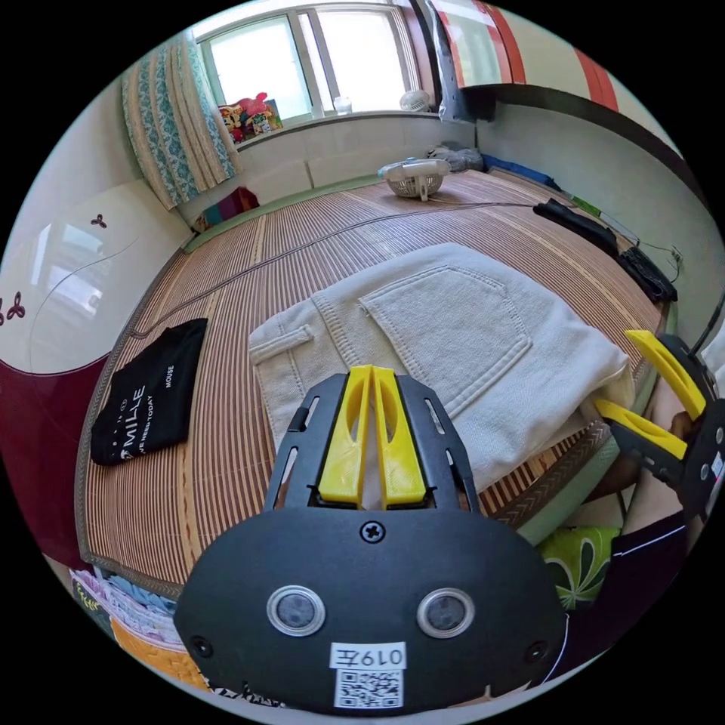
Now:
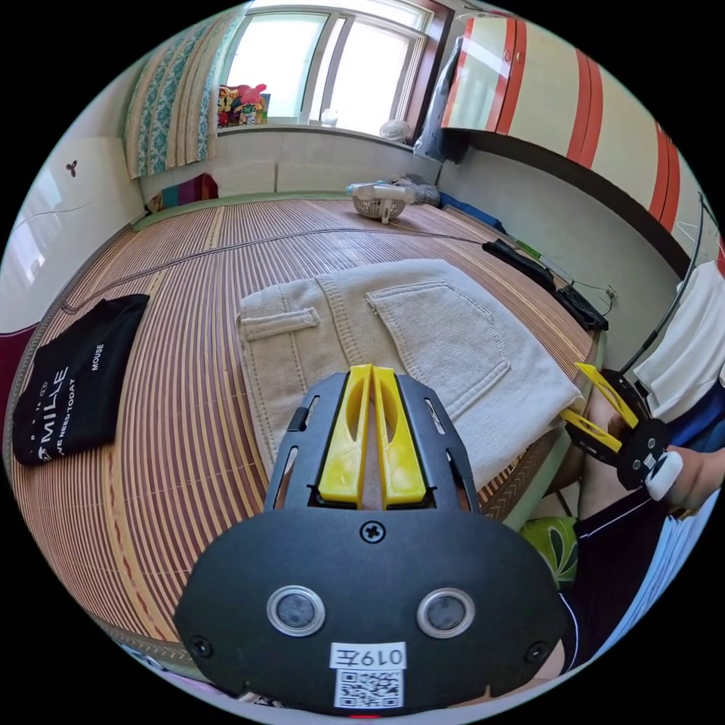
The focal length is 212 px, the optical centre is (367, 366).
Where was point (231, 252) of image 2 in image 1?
[273, 265]
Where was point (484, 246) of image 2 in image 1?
[535, 209]
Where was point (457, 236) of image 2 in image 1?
[504, 202]
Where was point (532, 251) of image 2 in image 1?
[591, 208]
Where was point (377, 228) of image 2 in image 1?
[416, 209]
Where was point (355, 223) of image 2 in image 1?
[391, 209]
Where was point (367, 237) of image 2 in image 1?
[402, 223]
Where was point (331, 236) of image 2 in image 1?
[364, 230]
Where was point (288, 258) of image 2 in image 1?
[321, 264]
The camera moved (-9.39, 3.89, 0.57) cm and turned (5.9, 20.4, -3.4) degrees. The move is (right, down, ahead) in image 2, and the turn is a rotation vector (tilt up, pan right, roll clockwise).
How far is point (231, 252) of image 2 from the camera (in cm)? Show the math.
Same point in image 1: (273, 265)
Lens distortion: too large to triangulate
Estimated depth ≈ 52.0 cm
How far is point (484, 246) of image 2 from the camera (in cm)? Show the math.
Same point in image 1: (535, 209)
Lens distortion: too large to triangulate
Estimated depth ≈ 98.8 cm
